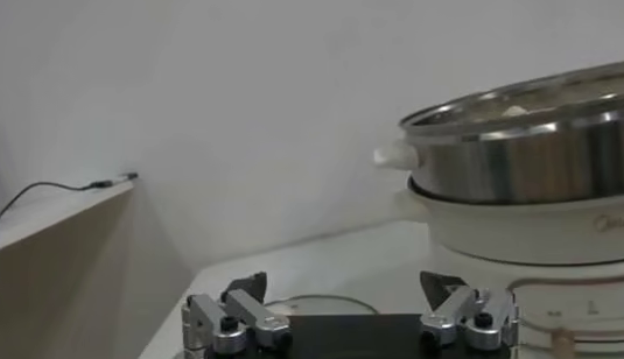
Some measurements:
Estimate the camera's range to the spot at (70, 175).
a. 1436 millimetres
b. 2645 millimetres
c. 4872 millimetres
d. 780 millimetres
Answer: d
How far is the spot at (559, 157) from where the picture was taken?
a. 76 millimetres
b. 144 millimetres
c. 271 millimetres
Answer: c
The spot at (33, 142) is how far from the camera?
a. 1421 millimetres
b. 770 millimetres
Answer: b
Check whether the spot at (603, 351) lies at a greater depth than the spot at (216, 283).
a. Yes
b. No
Answer: b
